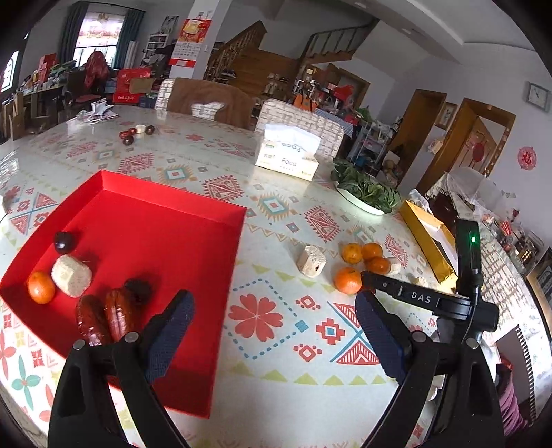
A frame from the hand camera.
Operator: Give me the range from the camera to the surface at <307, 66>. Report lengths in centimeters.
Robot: It's about 224.5cm away.
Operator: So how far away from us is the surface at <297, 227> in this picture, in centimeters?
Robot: It's about 33.6cm away.
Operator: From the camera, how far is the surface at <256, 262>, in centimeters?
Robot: Roughly 25.3cm.
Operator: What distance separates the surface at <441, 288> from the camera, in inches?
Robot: 14.0in from the camera.
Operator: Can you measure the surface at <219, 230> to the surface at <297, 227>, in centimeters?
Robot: 12.8cm or so.
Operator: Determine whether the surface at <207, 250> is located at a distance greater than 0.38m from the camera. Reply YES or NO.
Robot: NO
